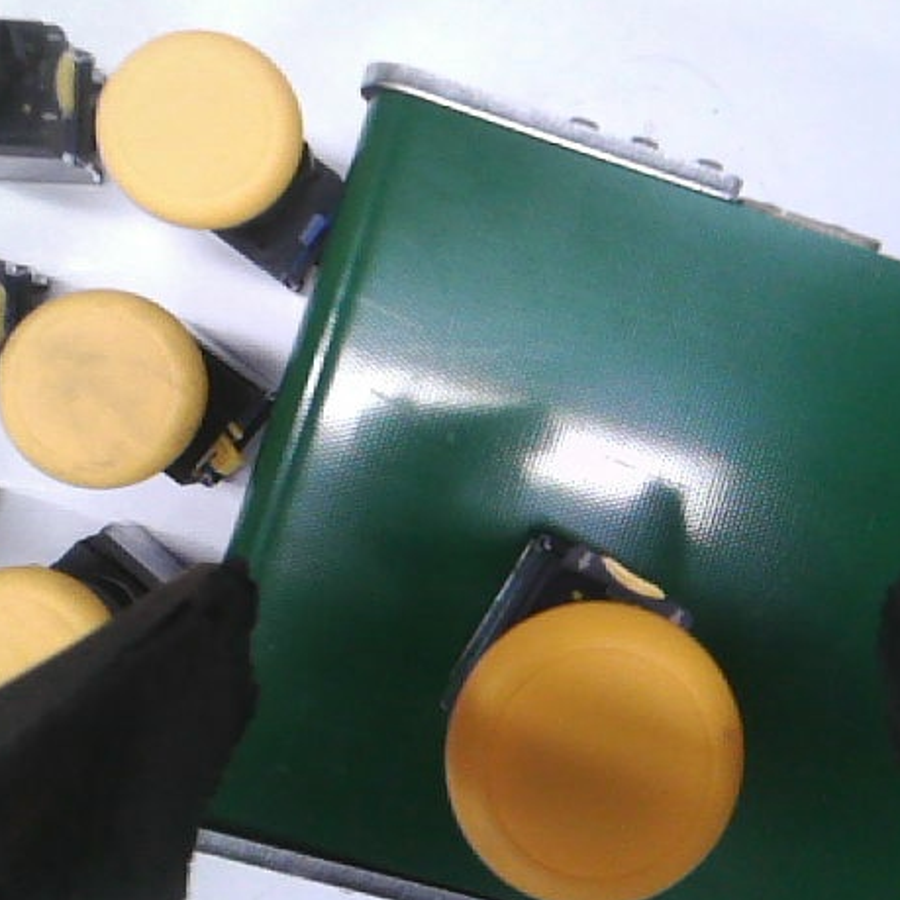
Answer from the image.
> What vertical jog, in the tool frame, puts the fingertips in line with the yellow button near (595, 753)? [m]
0.022 m down
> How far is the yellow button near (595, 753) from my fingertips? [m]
0.026 m
